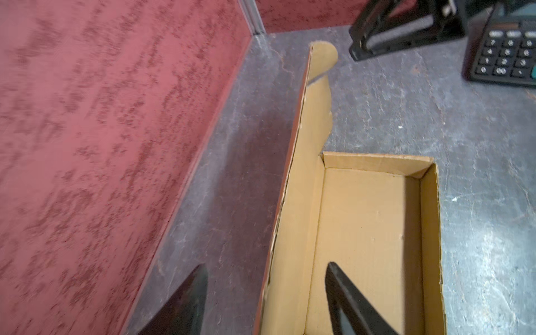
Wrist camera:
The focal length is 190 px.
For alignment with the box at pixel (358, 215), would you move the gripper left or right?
right
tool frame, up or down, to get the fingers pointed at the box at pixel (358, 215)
down
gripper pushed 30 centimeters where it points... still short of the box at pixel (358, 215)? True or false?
false
